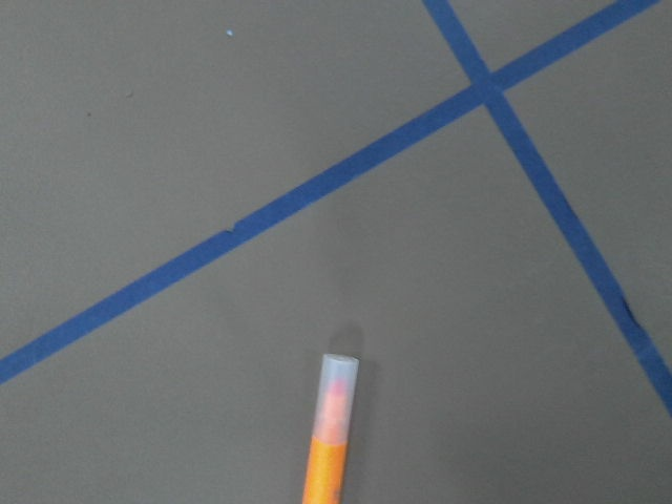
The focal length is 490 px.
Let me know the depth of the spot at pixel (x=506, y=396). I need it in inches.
8.7 inches

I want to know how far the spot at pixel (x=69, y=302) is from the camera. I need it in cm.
22.6 centimeters

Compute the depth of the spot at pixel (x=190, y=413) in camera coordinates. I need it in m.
0.225 meters

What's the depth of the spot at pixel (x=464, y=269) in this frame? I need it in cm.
22.2 centimeters

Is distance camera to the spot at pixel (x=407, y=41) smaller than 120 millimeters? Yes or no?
No

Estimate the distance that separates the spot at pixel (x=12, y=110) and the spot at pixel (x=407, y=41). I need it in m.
0.188 meters

